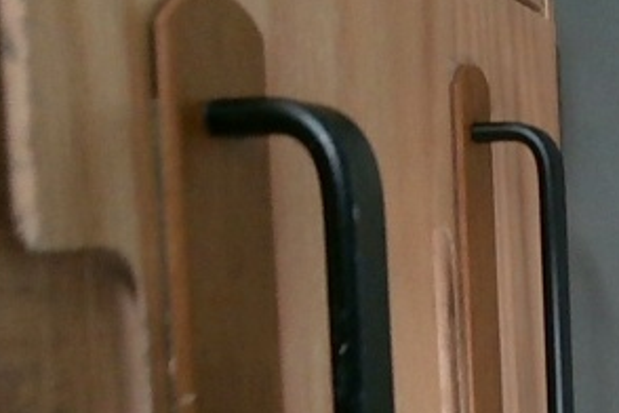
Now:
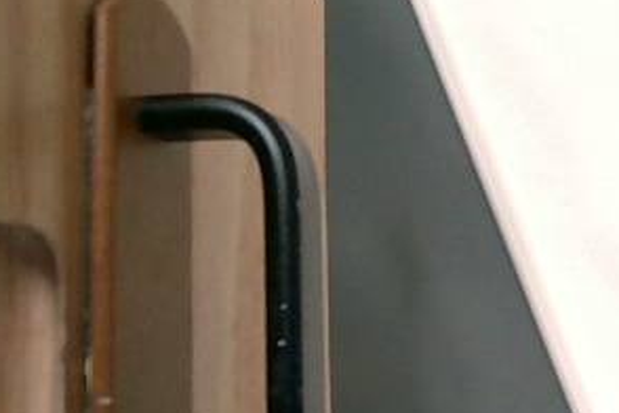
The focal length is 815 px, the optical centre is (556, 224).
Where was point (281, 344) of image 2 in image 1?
moved
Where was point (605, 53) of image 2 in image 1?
out of view
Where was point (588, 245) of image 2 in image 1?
out of view
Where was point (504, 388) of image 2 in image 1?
out of view
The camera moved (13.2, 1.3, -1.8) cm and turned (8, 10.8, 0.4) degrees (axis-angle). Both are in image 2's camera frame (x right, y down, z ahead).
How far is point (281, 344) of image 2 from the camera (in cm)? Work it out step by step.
Same point in image 1: it moved, so can't triangulate
Estimated depth ≈ 14.6 cm
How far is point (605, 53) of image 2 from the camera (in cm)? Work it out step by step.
Same point in image 1: out of view, so can't triangulate
Estimated depth ≈ 42.3 cm
